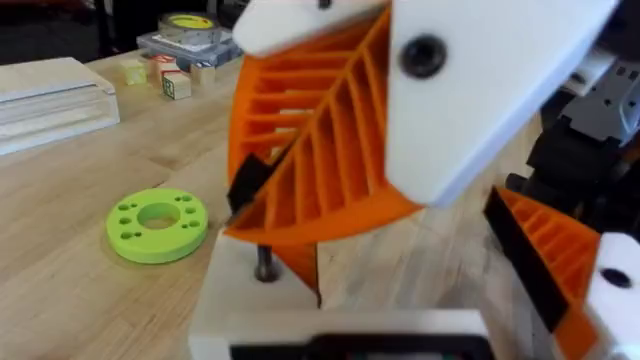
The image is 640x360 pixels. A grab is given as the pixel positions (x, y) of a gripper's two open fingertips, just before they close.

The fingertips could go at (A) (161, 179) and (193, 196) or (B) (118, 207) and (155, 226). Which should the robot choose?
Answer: B

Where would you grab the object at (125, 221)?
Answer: [[155, 281], [160, 224]]

